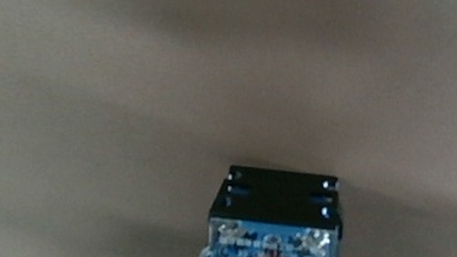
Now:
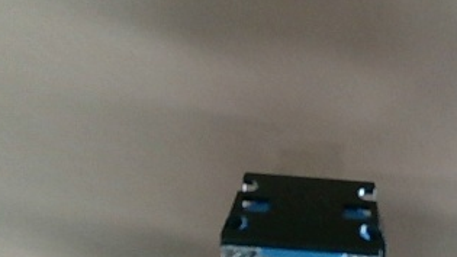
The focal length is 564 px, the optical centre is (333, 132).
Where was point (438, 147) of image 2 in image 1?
[391, 67]
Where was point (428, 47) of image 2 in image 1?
out of view
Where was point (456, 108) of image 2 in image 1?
[408, 24]
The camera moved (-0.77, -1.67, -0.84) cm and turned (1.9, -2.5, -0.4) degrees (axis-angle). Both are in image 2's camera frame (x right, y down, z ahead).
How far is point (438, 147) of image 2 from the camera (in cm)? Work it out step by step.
In image 1: (391, 67)
Lens distortion: small
Without the rotation = (391, 67) rotated by (-1.9, 2.5, 0.4) degrees = (416, 86)
Shift in y = 86 - 147 = -61 px
Pixels from centre = 86 - 132 = -46 px
Depth = (focal length × move down - pixels from centre × move ahead) / shift = (564 × (-1.67) - (-46) × (-0.84)) / (-61) = (-941.88 - 38.64) / (-61) = -980.52 / (-61) = 16.1 cm
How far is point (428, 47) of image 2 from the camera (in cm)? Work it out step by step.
In image 1: out of view, so can't triangulate
Estimated depth ≈ 15.0 cm
